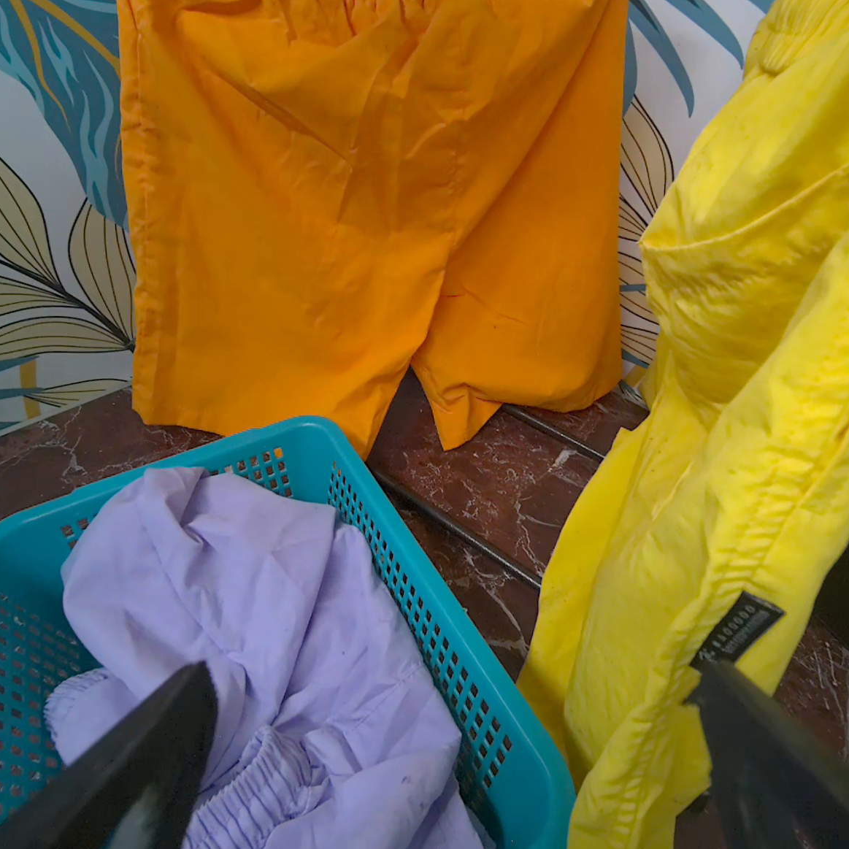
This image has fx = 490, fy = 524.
Measure how far the basket at x=294, y=430 is from the gripper's fingertips. I need it in centimeters. Just the number.
=> 37.4
In this image, is the lilac shorts at x=232, y=569 less than 20 centimetres from the tips of the fingers? (Y/N)
=> N
